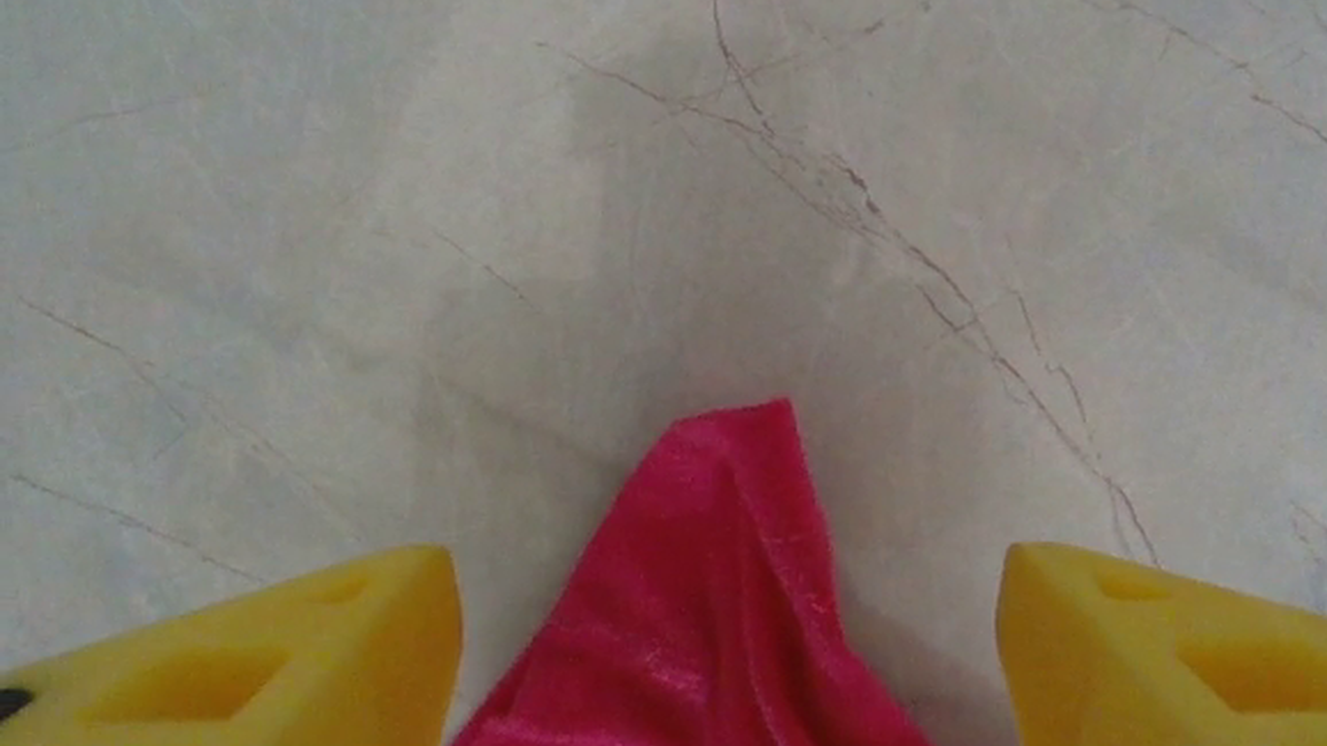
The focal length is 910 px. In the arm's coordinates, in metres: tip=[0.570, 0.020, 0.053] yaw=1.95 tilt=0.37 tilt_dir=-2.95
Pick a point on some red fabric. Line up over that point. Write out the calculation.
Red fabric: at (701, 662)
Going straight down, the gripper lands at: (715, 514)
Offset right in the picture: about -0.002 m
Offset up in the picture: about -0.020 m
Picture right, in the arm's axes = (cos(yaw), sin(yaw)) = (cos(1.95), sin(1.95)) = (-0.370, 0.929)
Picture up, in the arm's axes = (-sin(yaw), cos(yaw)) = (-0.929, -0.370)
Move = offset right * picture right + offset up * picture up = -0.002 * (-0.370, 0.929) + (-0.020) * (-0.929, -0.370) = (0.019, 0.006) m
Target = tip + move = (0.570, 0.020) + (0.019, 0.006) = (0.589, 0.026) m
Distance to move = sqrt(0.019^2 + 0.006^2) = 0.01992 m
Lined up to begin with (within 0.02 m)? 0.01992 < 0.02, so yes
